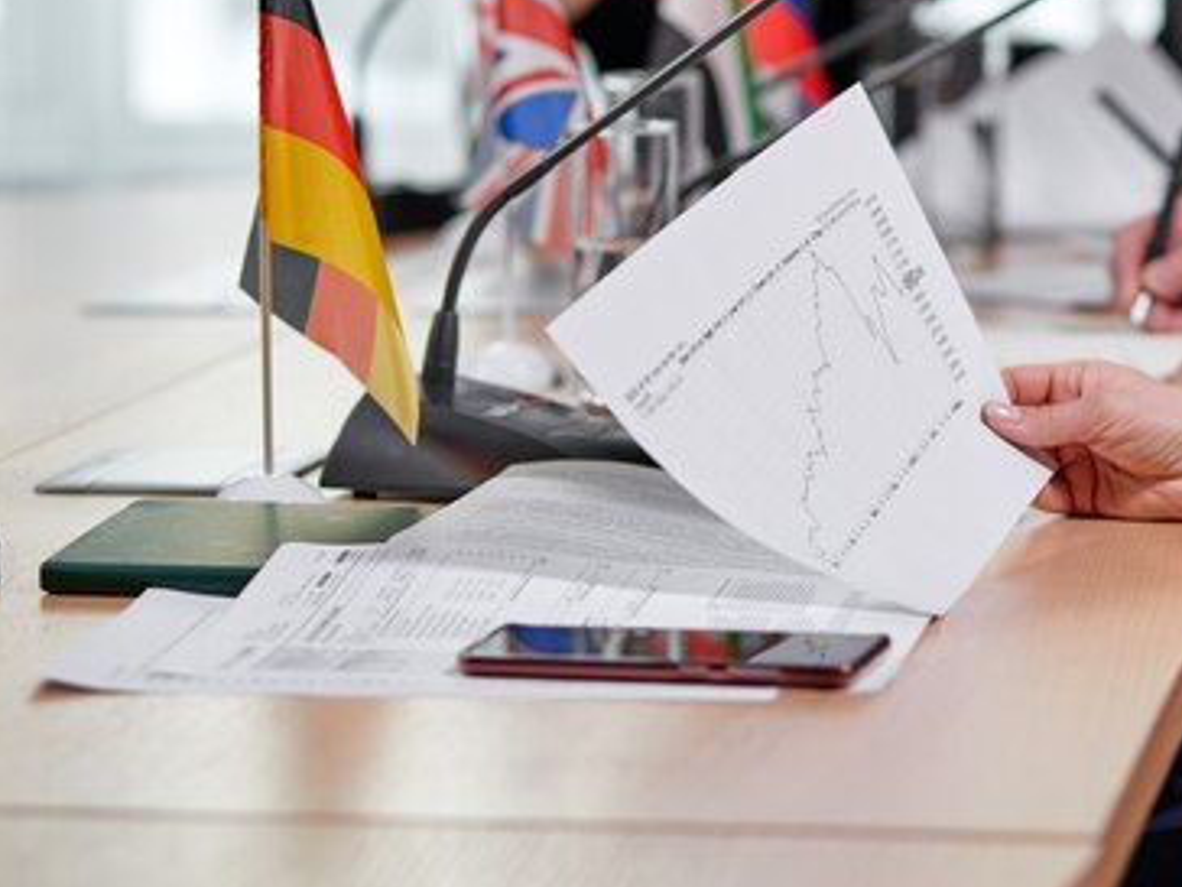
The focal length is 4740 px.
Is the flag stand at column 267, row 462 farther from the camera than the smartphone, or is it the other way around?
the flag stand
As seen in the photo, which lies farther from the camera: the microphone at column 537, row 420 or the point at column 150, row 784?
the microphone at column 537, row 420
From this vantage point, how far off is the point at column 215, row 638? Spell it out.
one hundred sixty-seven centimetres
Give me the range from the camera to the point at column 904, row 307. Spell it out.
one hundred seventy-six centimetres
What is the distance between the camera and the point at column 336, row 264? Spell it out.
one hundred ninety centimetres
